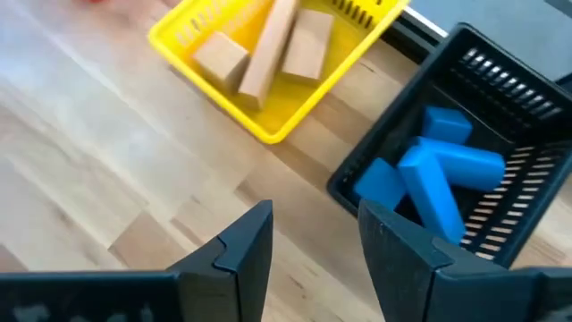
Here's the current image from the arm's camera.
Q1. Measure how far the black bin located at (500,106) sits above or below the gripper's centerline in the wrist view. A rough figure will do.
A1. 0.02 m up.

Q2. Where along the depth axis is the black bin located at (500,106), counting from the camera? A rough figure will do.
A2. Approximately 0.22 m.

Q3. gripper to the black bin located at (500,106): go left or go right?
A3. Right.

